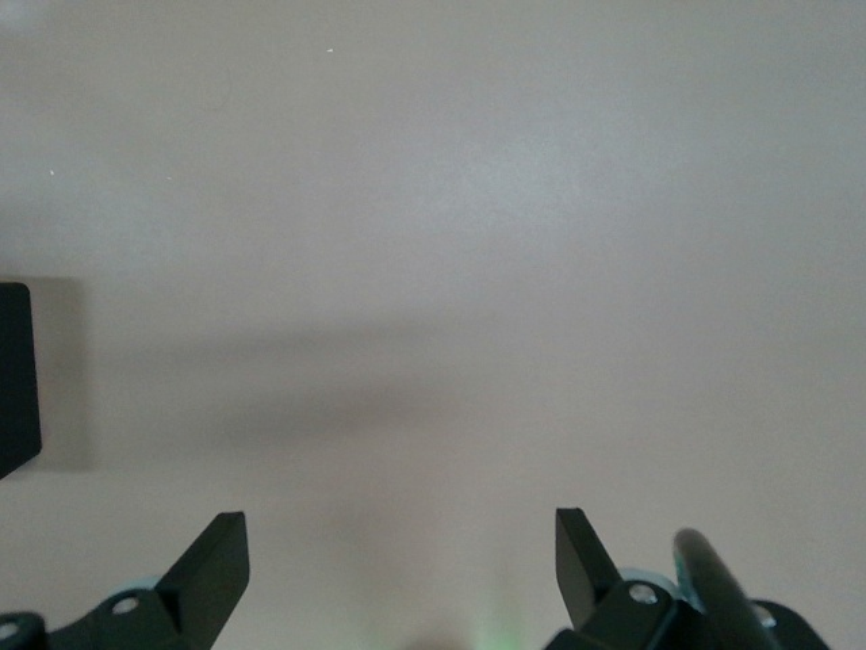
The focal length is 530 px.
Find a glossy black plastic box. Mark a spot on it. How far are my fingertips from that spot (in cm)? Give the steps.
Where the fingertips would meet: at (401, 517), depth ≈ 16.4 cm
Glossy black plastic box: at (15, 381), depth ≈ 61.5 cm
Ahead = object depth − fingertip depth = 61.5 − 16.4 = 45.1 cm
Right of the fingertips ≈ -48.8 cm
Down from the fingertips ≈ 0.4 cm
Straight-line distance = √(ahead² + right² + down²) = √(45.1² + (-48.8)² + 0.4²) = 66.5 cm
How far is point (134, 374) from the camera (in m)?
0.654
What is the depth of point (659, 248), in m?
0.626
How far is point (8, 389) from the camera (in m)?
0.604
